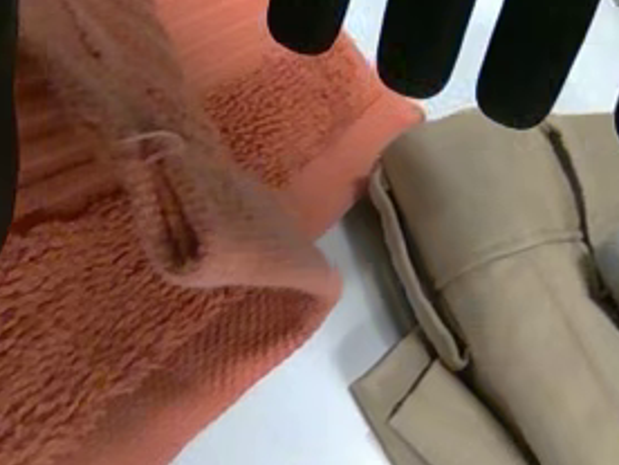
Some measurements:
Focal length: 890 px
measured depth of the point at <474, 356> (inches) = 8.2
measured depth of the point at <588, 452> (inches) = 7.5
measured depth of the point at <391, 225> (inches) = 8.8
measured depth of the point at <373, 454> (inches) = 8.2
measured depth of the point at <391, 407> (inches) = 8.1
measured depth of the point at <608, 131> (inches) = 10.6
